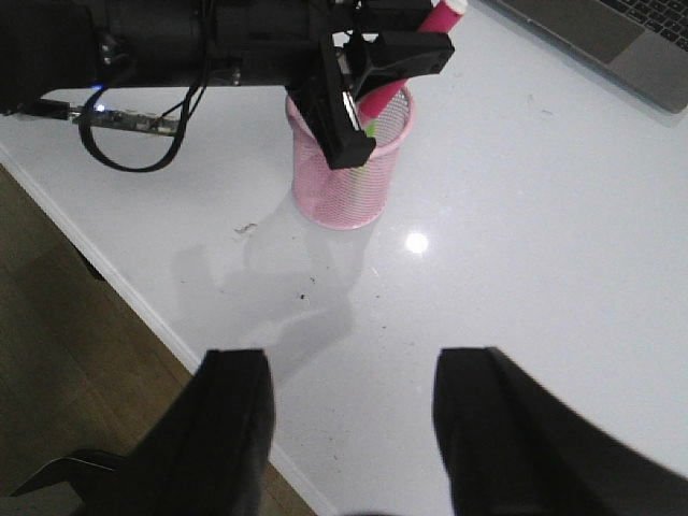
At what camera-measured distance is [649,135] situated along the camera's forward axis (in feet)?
1.681

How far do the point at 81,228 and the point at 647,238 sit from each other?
463mm

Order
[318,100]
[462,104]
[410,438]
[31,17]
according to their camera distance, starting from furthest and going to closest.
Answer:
1. [462,104]
2. [410,438]
3. [318,100]
4. [31,17]

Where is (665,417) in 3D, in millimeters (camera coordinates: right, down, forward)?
(229, 121, 375)

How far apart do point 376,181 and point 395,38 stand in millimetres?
119

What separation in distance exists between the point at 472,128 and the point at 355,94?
22.9 cm

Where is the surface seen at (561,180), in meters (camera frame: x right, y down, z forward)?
(0.198, -0.059, 0.477)

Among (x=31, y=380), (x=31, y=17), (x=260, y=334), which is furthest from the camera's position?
(x=31, y=380)

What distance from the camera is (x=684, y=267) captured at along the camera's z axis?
44.0 cm

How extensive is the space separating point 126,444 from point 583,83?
3.404 ft

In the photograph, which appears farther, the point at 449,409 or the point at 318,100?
the point at 318,100

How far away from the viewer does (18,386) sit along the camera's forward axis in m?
1.122

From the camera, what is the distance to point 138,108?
1.578 ft

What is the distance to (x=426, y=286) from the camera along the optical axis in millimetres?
412

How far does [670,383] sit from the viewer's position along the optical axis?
1.272ft

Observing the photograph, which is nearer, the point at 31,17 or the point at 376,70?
the point at 31,17

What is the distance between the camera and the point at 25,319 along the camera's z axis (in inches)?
47.08

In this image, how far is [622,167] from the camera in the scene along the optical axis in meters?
0.490

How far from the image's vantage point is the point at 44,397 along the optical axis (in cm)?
111.6

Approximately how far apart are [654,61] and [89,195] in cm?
56.4

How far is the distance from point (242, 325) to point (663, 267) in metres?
0.343

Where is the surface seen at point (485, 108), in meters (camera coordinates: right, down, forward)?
(0.140, -0.133, 0.515)

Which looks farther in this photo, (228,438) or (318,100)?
(318,100)
